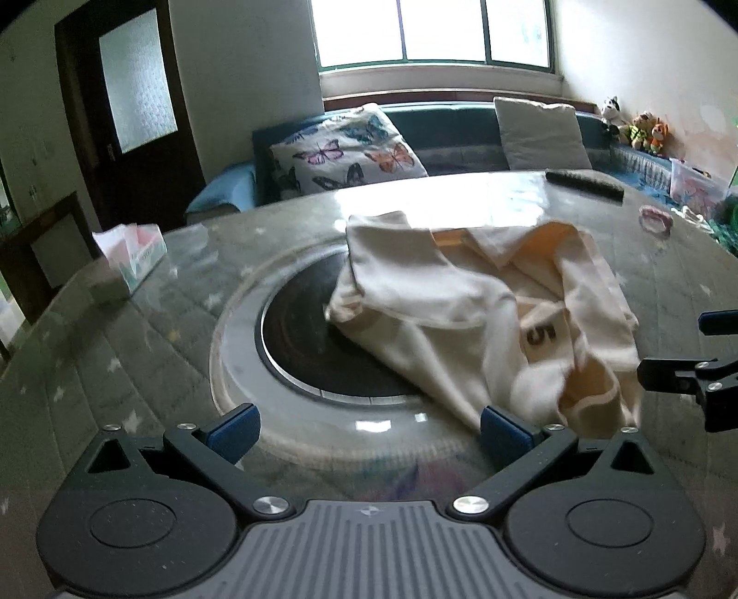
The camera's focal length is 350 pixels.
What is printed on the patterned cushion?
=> It has colorful butterflies printed on it.
The quilted table at [139, 369] — depth?
=> about 0.267 m
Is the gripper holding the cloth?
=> No, it's lying on the table.
Distance of the dark round hotplate at [305, 350] relative to the tissue box at [134, 258]?
=> about 0.309 m
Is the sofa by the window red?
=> No, the sofa by the window is blue.
